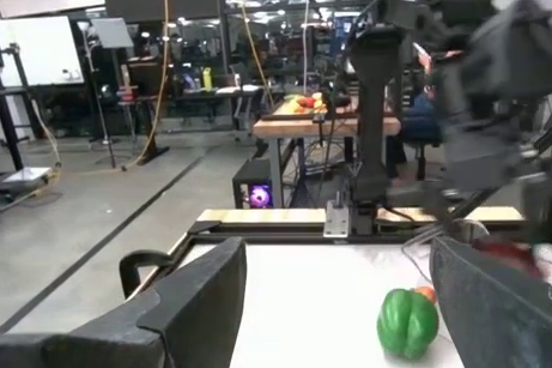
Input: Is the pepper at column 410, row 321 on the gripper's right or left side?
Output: right
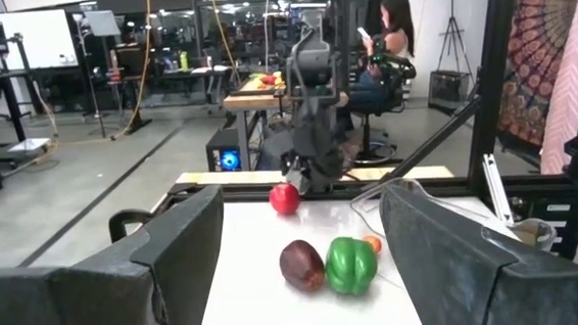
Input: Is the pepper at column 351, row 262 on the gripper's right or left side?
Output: right
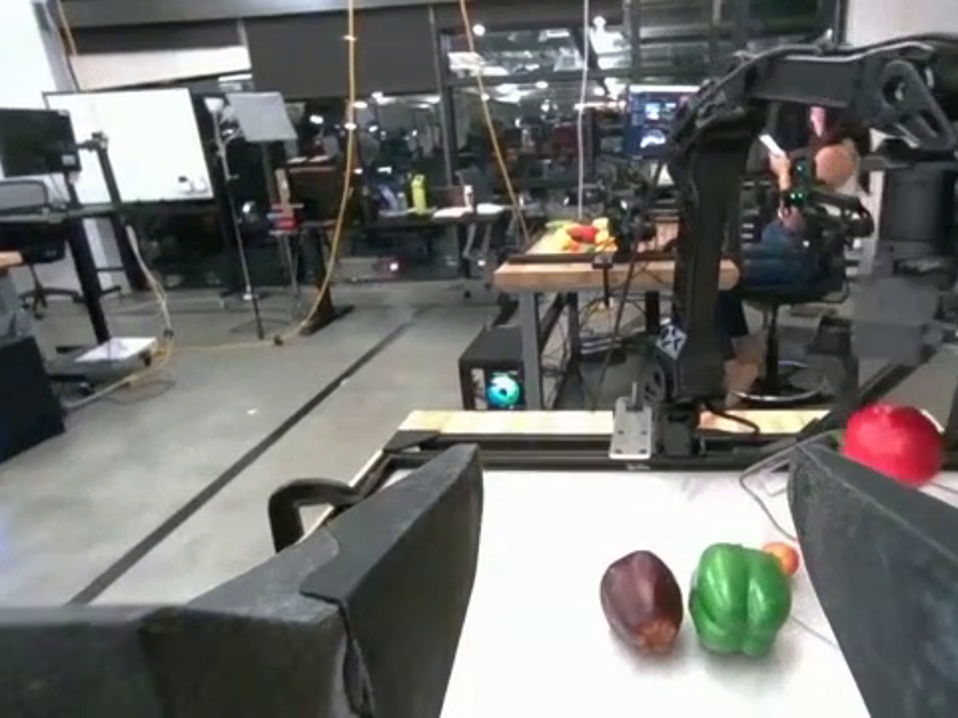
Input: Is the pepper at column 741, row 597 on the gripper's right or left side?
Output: right
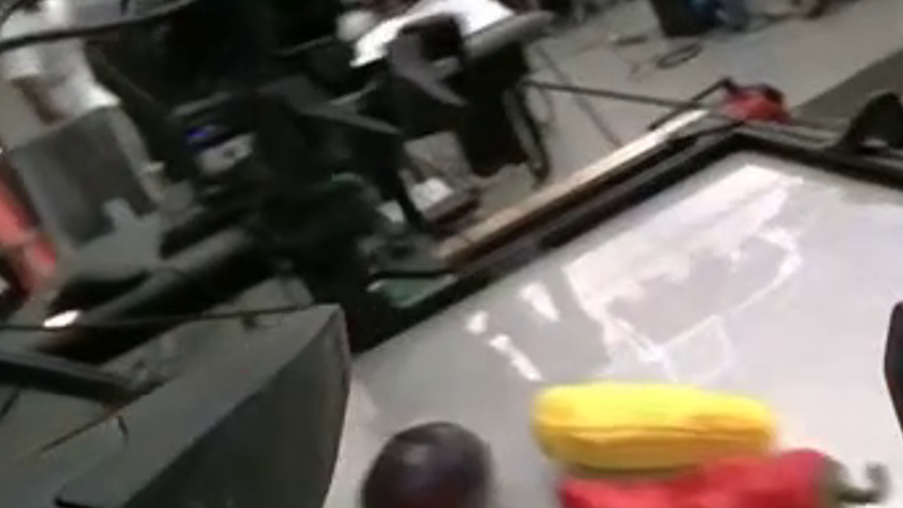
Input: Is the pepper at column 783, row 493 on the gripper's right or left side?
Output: right
